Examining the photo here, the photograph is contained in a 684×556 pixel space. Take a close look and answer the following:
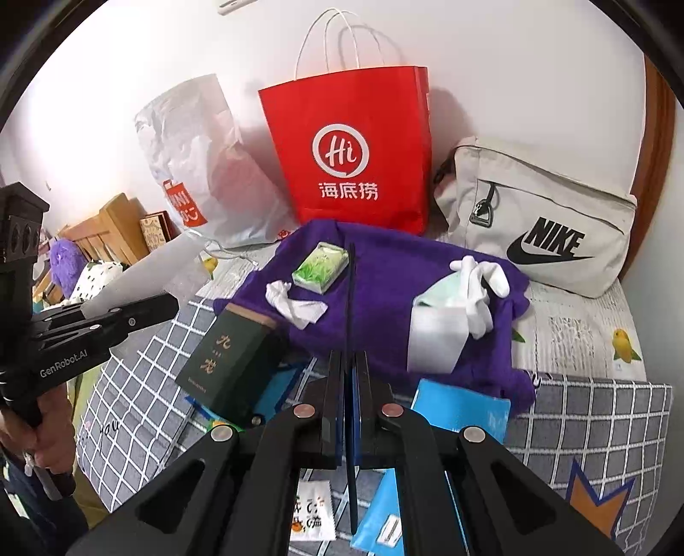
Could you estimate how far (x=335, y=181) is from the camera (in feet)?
1.235

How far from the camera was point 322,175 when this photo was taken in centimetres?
37.7

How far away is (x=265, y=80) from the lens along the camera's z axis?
1.193 ft

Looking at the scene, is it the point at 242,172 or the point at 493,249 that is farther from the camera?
the point at 242,172

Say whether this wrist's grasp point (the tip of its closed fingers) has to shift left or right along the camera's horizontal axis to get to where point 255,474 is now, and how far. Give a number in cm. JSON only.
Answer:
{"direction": "left", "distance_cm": 2.3}

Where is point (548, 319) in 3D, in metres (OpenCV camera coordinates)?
(0.273, 0.039, 0.280)

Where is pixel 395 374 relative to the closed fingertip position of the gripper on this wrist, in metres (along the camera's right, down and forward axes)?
(0.045, 0.043, 0.110)

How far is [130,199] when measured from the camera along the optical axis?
0.674 meters

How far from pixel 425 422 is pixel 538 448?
0.782 feet

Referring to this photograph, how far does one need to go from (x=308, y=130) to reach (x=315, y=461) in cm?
38.3

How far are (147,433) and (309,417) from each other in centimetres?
34.4

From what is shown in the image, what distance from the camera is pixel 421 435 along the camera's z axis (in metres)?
0.065

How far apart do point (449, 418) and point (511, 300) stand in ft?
0.563

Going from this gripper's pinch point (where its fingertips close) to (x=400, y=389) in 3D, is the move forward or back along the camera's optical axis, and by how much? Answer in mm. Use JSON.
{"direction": "forward", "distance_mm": 124}

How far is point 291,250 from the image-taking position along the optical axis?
0.403 meters

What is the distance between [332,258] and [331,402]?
296mm

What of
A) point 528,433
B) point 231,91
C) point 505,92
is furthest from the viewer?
point 231,91

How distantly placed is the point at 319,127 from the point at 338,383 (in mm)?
345

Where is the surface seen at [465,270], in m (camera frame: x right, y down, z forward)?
(0.132, -0.023, 0.272)

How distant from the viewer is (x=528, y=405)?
211mm

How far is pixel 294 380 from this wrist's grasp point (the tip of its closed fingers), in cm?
17.9

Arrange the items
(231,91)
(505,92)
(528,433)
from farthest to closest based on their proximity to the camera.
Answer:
(231,91), (505,92), (528,433)

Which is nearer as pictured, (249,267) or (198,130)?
(198,130)

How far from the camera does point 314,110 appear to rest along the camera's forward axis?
0.968ft

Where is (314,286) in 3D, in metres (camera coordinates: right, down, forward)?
(-0.044, -0.006, 0.355)

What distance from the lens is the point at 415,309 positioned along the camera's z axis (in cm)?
22.7

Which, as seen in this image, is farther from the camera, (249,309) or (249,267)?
(249,267)
